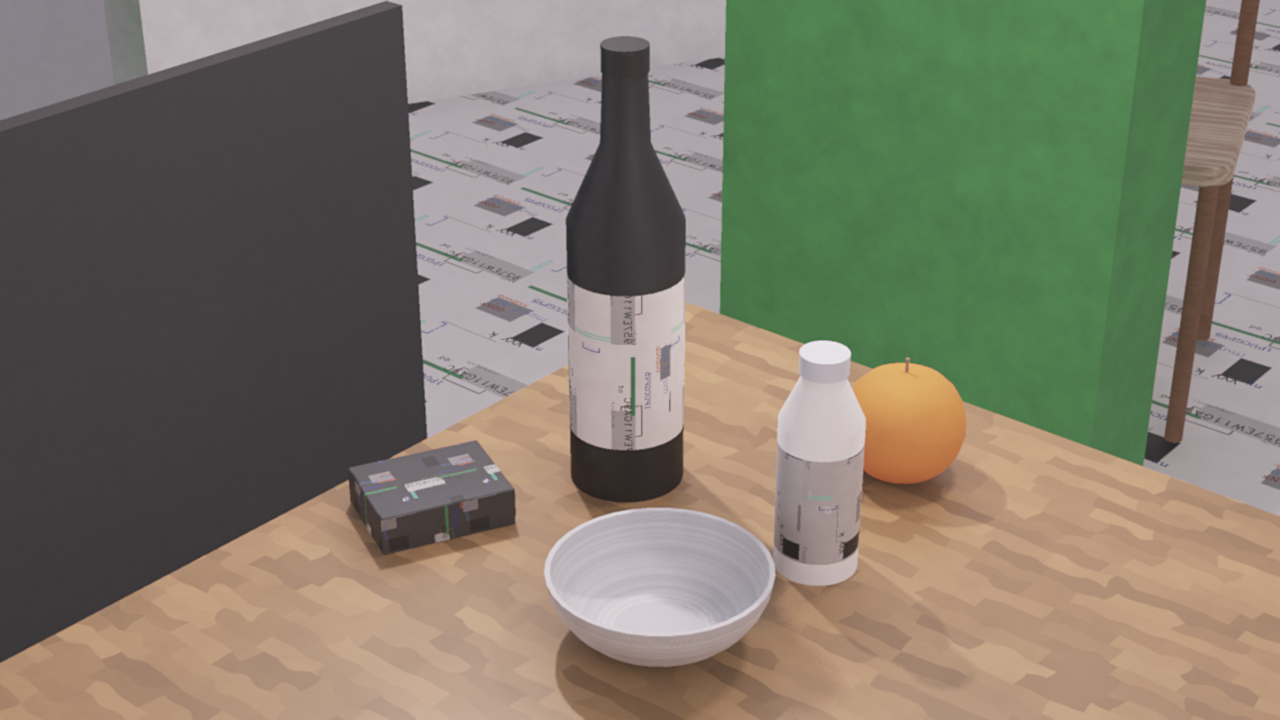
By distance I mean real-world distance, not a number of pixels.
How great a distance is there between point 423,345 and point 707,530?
2.22 meters

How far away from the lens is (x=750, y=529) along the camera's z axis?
4.138ft

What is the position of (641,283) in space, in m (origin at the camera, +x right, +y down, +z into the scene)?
(0.001, -0.047, 1.219)

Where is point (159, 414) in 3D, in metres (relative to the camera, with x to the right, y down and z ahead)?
(-0.392, 0.044, 1.601)

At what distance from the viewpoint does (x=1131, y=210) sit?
2.34 metres

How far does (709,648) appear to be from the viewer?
1096 millimetres

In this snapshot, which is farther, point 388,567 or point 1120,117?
point 1120,117

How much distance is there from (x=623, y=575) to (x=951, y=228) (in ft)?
4.53

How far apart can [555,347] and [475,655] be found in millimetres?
2231

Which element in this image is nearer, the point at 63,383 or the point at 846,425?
the point at 846,425

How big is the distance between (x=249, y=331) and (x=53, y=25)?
836mm

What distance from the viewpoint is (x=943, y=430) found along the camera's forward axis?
127.1 cm

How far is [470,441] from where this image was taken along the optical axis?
1308 millimetres

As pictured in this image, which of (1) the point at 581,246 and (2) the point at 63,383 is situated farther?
(2) the point at 63,383

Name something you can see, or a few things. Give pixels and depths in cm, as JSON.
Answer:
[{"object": "bottle", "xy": [819, 471], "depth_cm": 116.7}]

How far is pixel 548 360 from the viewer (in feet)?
10.89

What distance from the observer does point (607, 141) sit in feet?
3.94

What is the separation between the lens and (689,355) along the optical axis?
1.48 meters
